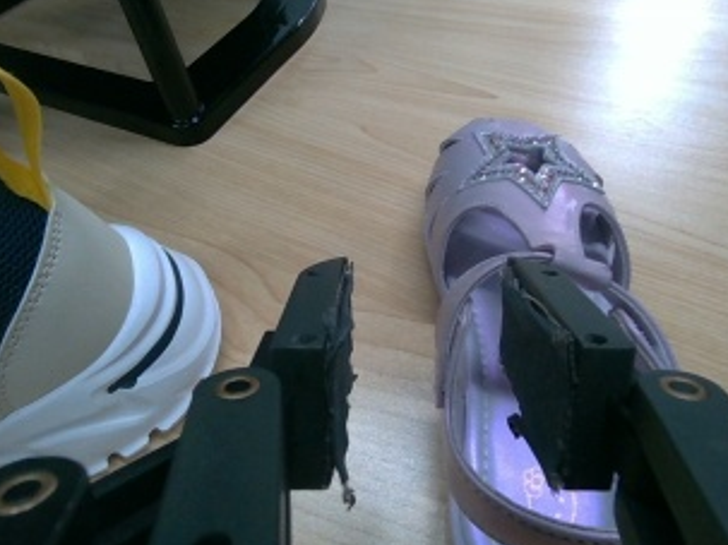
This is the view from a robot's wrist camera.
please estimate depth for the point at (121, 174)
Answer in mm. The point at (121, 174) sits 264 millimetres from the camera.
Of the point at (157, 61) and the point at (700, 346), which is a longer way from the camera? Of the point at (157, 61) and the point at (700, 346), the one farther from the camera is the point at (157, 61).
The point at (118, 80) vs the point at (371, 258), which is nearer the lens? The point at (118, 80) and the point at (371, 258) differ in depth, and the closer of them is the point at (371, 258).
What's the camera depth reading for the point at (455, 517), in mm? The point at (455, 517) appears at a camera distance of 152 millimetres.
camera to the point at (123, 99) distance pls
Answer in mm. The distance from the camera to the point at (123, 99) is 283 millimetres.
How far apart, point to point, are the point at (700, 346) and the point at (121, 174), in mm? The point at (121, 174) lies at a distance from the point at (700, 346) of about 266 millimetres.
